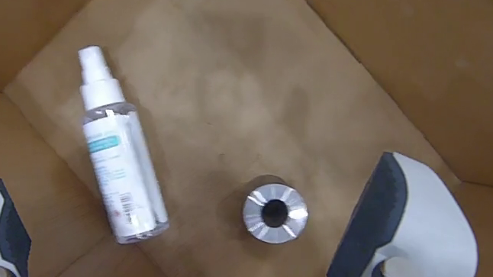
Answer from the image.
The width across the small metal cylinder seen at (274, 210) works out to 4 centimeters.
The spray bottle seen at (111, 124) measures 4 centimeters across.
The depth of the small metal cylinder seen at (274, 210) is 24 centimeters.
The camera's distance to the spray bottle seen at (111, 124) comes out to 25 centimeters.
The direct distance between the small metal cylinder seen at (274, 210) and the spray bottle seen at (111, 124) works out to 12 centimeters.
